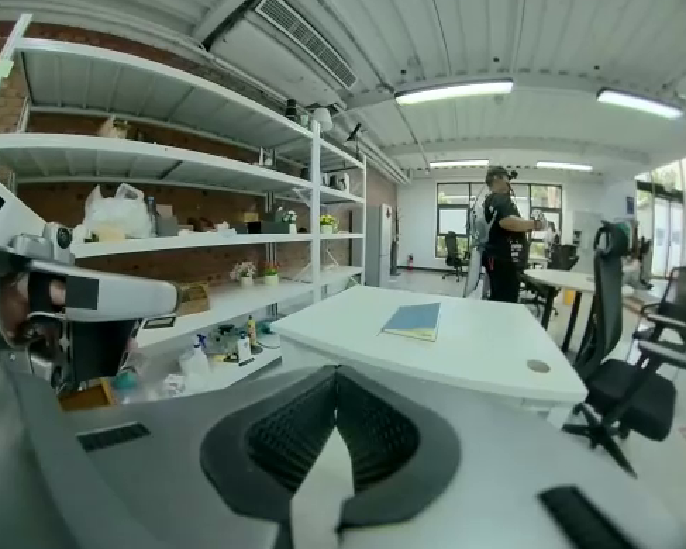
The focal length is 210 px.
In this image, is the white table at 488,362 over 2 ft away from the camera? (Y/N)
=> N.
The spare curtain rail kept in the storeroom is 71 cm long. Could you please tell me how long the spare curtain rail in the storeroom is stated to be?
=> 71 cm long
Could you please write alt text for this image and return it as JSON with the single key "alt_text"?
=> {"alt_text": "Fisheye view of a room with white storage shelves, a white desk, black office chairs and a person in dark clothes near the windows."}
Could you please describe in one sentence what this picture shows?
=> A wide-angle view from a robot's gripper shows a bright workspace with white shelves along a brick wall, a desk, office chairs and a person standing in the background.
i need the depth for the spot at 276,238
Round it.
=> Roughly 4 ft.
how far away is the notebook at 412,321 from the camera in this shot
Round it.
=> Roughly 2 ft.
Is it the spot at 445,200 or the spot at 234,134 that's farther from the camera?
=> The spot at 445,200.
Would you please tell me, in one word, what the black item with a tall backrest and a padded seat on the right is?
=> Chair
